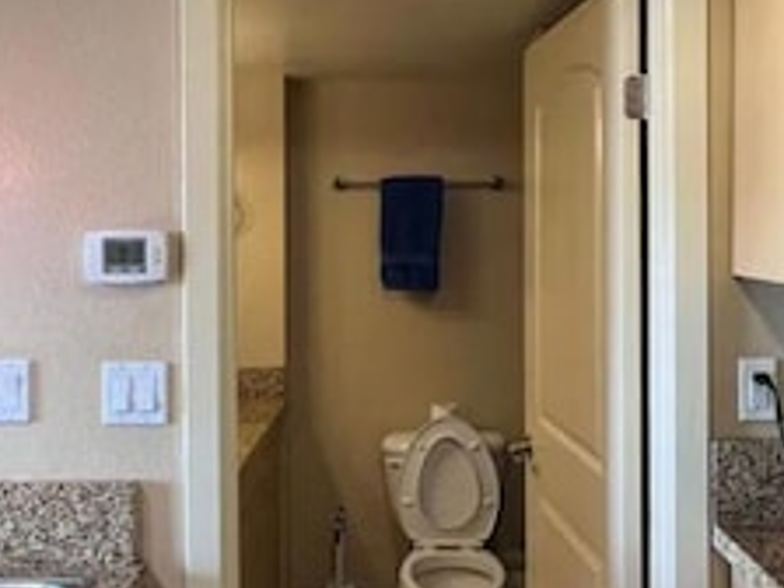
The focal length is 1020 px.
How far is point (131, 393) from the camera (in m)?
1.888
